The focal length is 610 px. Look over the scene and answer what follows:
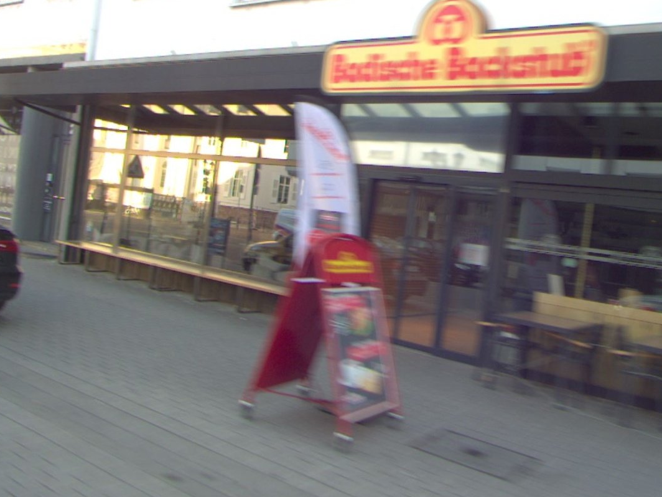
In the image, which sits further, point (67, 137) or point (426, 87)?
point (67, 137)

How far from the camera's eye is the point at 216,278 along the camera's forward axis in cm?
963

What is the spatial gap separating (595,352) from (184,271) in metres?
6.60

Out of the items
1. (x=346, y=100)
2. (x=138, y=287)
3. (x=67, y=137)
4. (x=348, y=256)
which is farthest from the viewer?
(x=67, y=137)

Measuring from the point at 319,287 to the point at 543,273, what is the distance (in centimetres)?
402

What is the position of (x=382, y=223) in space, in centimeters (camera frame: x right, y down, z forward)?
(82, -37, 966)

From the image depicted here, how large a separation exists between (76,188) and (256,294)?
5102 mm

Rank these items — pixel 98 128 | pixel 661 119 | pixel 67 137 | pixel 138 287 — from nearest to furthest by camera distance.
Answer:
pixel 661 119 → pixel 138 287 → pixel 98 128 → pixel 67 137

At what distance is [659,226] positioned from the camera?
940 centimetres

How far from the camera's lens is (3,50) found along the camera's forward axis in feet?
49.2

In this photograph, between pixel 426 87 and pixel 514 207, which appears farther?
pixel 514 207

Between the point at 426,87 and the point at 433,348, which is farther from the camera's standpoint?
the point at 433,348

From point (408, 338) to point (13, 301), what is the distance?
4.68 metres

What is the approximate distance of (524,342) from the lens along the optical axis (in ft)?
21.8

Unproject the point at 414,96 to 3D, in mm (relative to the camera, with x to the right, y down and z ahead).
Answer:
(811, -1409, 5841)

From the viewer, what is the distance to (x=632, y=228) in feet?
28.9

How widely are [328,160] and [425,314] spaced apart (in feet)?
19.8

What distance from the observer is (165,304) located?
9.40 m

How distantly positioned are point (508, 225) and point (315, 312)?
3.05 m

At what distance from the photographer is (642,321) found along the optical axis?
5954 mm

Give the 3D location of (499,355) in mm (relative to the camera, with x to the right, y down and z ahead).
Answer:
(1859, 1136, 6577)

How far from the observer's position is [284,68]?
704cm

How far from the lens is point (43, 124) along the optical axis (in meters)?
14.5
